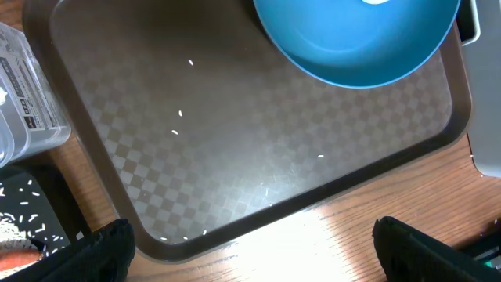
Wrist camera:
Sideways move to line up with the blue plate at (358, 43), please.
right: 4.6 inches
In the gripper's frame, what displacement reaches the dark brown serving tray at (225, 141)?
left: 1.1 inches, down: 1.9 inches, forward: 6.8 inches
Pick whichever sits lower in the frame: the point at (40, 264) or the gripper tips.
the point at (40, 264)
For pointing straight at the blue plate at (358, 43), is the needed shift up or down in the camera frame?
up
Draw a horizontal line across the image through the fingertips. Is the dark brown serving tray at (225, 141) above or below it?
above
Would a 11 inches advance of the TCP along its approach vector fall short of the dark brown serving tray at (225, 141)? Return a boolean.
false
